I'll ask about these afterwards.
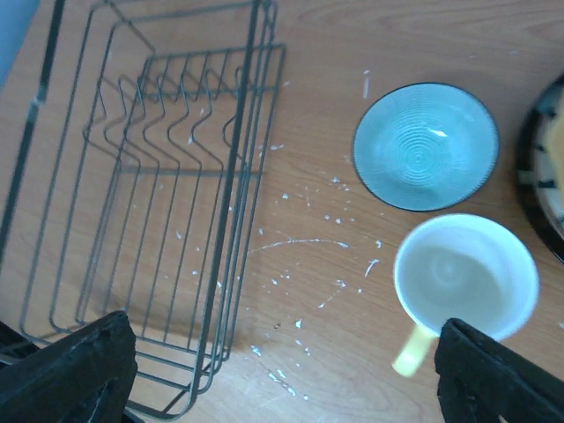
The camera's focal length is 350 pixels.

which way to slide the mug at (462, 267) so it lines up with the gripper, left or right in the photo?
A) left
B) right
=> A
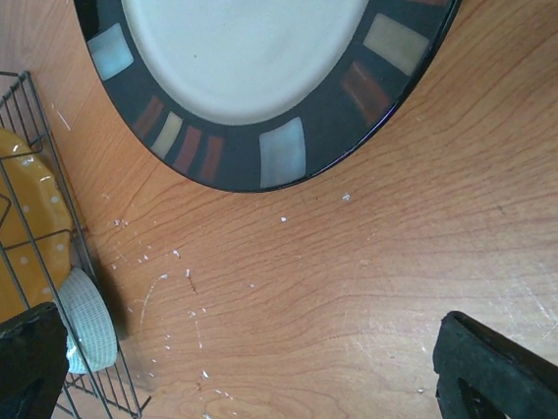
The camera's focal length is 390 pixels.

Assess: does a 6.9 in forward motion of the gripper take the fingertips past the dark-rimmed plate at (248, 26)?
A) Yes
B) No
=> A
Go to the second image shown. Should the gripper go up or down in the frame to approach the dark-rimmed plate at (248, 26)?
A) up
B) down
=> A
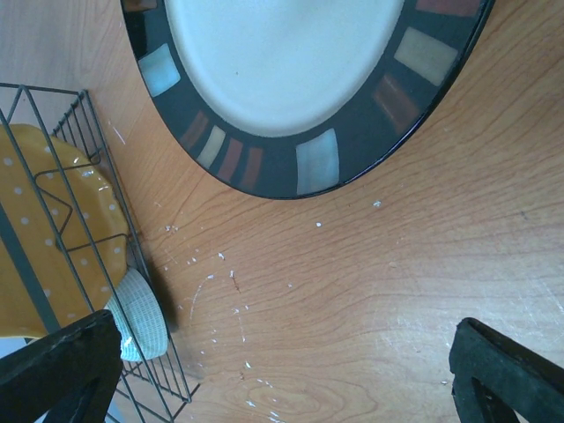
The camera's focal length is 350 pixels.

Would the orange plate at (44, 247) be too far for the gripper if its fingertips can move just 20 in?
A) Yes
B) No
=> B
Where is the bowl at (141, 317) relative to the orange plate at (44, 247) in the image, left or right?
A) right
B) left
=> A
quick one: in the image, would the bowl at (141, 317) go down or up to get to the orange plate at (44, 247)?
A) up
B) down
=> A
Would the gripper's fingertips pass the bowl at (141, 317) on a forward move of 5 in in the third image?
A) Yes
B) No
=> B
